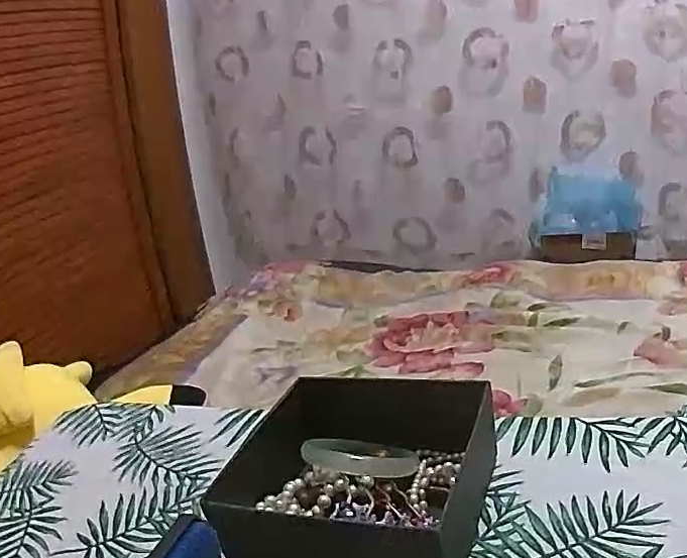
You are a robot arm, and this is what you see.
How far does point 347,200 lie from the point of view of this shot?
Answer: The depth is 233.4 cm.
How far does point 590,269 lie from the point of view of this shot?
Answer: The depth is 138.5 cm.
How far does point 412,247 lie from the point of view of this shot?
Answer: The depth is 230.3 cm.
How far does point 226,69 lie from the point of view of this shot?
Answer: The depth is 233.4 cm.
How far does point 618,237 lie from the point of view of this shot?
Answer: The depth is 185.5 cm.
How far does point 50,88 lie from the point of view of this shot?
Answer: The depth is 118.3 cm.
